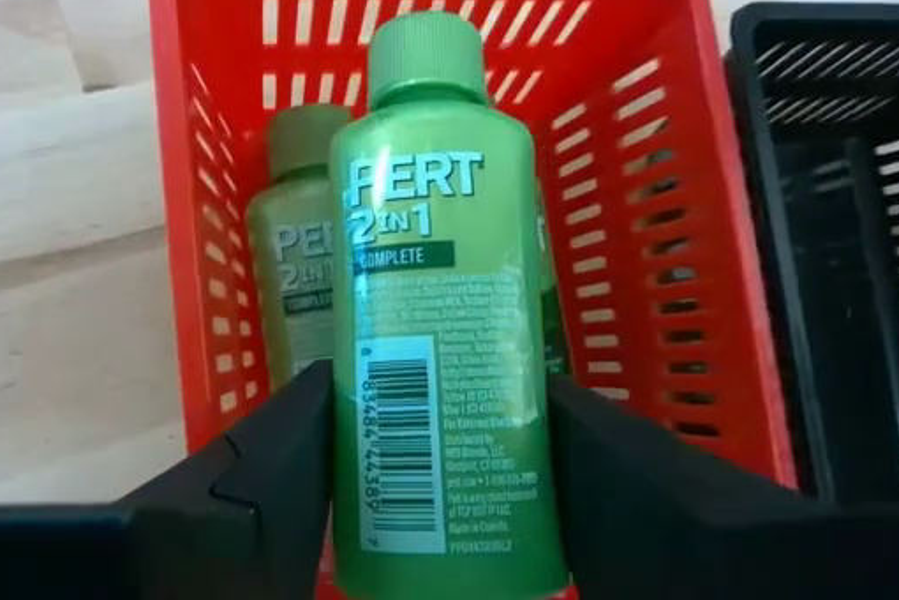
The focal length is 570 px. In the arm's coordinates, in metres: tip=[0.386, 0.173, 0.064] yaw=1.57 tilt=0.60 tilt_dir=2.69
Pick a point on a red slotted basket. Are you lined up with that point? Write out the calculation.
Red slotted basket: at (208, 175)
Spot straight below the gripper: (433, 387)
Error right in the picture ≈ -0.043 m
Error up in the picture ≈ 0.040 m
Picture right, in the arm's axes = (cos(yaw), sin(yaw)) = (cos(1.57), sin(1.57)) = (0.001, 1.000)
Picture up, in the arm's axes = (-sin(yaw), cos(yaw)) = (-1.000, 0.001)
Move = error right × picture right + error up × picture up = -0.043 × (0.001, 1.000) + 0.040 × (-1.000, 0.001) = (-0.040, -0.043) m
New position = tip + move = (0.386, 0.173) + (-0.040, -0.043) = (0.346, 0.130) m
Length of the move = √((-0.040)² + (-0.043)²) = 0.059 m
Lined up (within 0.02 m)? 0.059 ≥ 0.02, so no
